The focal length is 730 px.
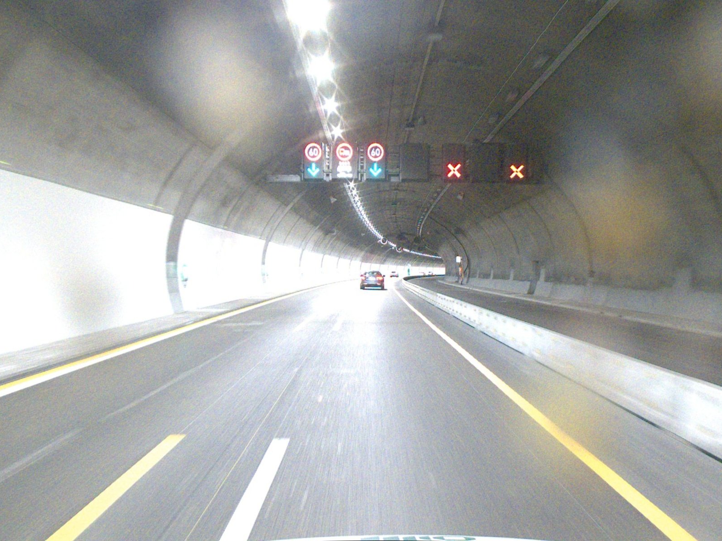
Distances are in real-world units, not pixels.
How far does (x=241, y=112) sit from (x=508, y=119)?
12337 millimetres

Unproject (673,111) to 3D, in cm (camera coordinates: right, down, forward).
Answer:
(864, -420, 1995)

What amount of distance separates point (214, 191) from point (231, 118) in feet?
16.8

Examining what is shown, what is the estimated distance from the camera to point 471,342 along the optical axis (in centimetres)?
1526

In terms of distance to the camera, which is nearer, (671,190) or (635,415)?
(635,415)

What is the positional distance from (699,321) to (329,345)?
1204 cm

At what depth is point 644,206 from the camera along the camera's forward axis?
85.9ft

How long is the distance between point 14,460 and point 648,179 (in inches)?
910

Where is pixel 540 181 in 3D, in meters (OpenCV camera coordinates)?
(7.87, -3.71, 31.65)

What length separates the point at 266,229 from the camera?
4185 centimetres

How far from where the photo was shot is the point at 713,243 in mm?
21808

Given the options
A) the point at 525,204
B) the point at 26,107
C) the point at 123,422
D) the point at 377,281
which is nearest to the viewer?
the point at 123,422

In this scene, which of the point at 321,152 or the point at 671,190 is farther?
the point at 321,152

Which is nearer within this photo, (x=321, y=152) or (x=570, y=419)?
(x=570, y=419)

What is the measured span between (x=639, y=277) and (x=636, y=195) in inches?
126

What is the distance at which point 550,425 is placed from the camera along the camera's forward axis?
23.4 ft

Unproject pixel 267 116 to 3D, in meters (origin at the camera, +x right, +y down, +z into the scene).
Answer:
(-3.14, -4.92, 24.58)

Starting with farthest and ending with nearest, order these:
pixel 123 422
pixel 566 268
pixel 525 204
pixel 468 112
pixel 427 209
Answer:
pixel 427 209, pixel 525 204, pixel 566 268, pixel 468 112, pixel 123 422

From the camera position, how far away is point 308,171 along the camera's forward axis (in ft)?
103

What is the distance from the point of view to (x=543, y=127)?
28595 mm

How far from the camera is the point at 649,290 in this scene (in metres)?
26.5

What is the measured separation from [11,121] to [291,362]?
5893mm

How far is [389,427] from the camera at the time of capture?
7.12 meters
